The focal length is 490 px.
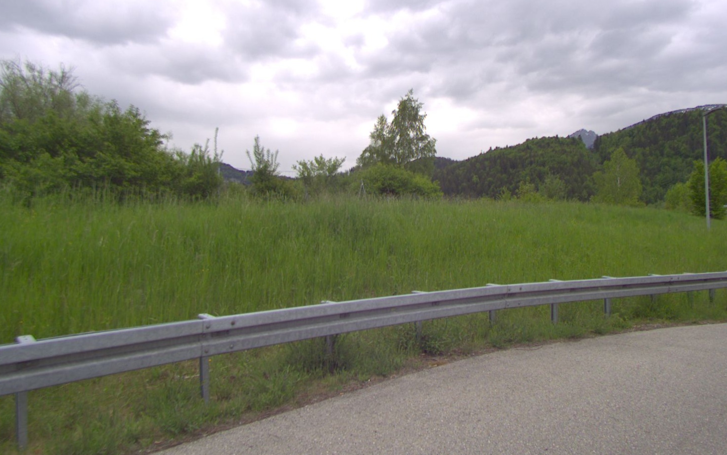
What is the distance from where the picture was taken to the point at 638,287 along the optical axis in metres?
7.97

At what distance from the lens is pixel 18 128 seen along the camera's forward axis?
11.7 metres

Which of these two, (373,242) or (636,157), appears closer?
(373,242)

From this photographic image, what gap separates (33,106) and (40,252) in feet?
27.6

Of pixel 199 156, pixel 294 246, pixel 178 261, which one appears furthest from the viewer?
pixel 199 156

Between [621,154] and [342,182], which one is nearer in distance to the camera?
[342,182]

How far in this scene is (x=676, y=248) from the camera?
1522 centimetres

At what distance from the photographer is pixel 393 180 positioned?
23.4 m

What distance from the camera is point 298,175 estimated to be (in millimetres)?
18024

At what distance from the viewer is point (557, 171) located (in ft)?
135

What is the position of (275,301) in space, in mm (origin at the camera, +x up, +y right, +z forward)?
(-1012, -1260, 7093)

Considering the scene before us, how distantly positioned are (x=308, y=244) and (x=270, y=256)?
0.97 m

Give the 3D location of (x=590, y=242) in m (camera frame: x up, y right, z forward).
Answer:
(-0.38, 6.12, 13.46)

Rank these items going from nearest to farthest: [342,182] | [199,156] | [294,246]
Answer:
[294,246], [199,156], [342,182]

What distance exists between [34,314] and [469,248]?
8126 mm

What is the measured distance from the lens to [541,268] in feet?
34.5

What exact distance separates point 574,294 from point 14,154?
40.9ft

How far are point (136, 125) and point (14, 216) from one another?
641 centimetres

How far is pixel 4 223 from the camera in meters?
6.65

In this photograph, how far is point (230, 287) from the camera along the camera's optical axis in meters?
7.14

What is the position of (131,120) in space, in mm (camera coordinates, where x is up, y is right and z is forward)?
(2772, -6244, 13244)

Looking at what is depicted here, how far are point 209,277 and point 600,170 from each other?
62.5m

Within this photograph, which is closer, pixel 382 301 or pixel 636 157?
pixel 382 301
